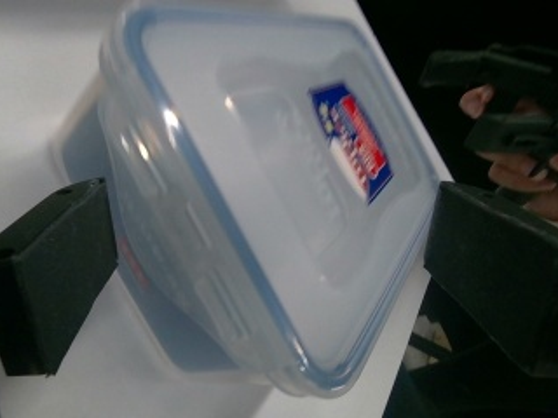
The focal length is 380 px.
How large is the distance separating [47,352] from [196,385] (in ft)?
0.313

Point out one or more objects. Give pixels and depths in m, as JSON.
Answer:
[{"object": "lid", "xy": [269, 175], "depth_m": 0.112}]

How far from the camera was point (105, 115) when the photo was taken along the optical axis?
0.097m

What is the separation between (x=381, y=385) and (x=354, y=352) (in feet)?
0.514

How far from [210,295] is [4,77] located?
0.381 ft

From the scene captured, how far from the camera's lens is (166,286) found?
0.349ft

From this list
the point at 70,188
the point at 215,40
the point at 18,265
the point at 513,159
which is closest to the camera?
the point at 18,265

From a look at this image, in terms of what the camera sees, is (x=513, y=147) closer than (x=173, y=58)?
No

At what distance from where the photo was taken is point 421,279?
36.8cm

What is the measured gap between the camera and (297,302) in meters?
0.105

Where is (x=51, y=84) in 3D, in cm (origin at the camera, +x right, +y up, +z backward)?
(-9.3, 5.1, -14.6)

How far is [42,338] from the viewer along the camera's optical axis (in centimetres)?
6.3

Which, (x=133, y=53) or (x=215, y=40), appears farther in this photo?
(x=215, y=40)

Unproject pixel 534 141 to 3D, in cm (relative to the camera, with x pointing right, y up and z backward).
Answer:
(15.0, 4.0, -23.6)

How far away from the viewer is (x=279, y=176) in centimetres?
11.6

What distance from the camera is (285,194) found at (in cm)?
11.5

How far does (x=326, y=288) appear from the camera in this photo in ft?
0.380
